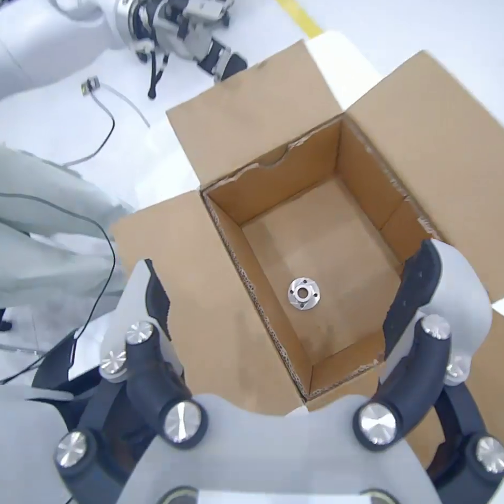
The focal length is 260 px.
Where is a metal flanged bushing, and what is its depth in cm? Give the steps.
Pixel: (303, 292)
Opposite edges: (304, 277), (304, 310)
Apparent size = 310 - 277 = 33 px
True size: about 5.6 cm
Depth = focal length * true size / apparent size = 260 * 5.6 / 33 = 44.1 cm
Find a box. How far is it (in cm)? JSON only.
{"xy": [324, 193], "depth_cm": 49.5}
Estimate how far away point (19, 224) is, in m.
0.562
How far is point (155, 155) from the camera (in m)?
0.584
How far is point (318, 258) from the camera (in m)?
0.469
